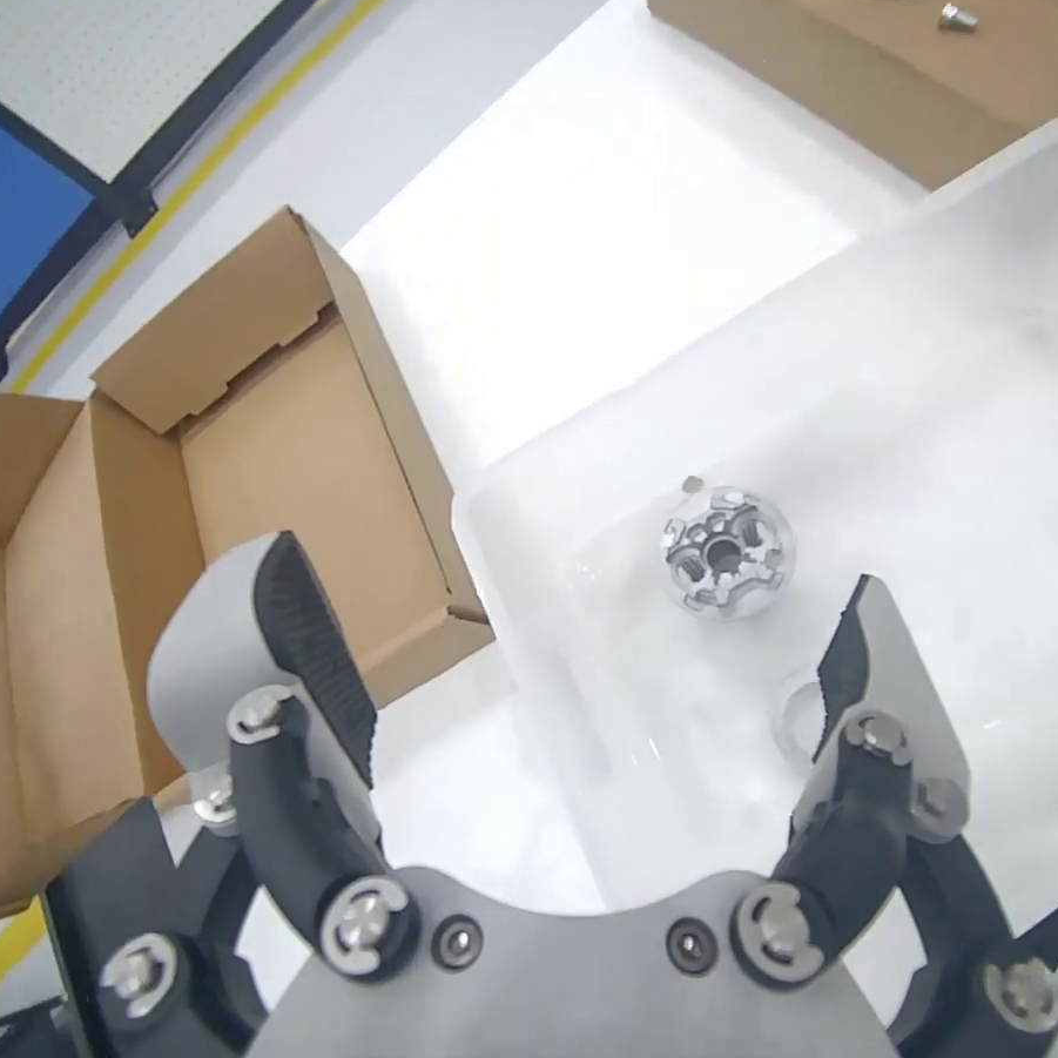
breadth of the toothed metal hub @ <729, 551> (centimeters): 5.4
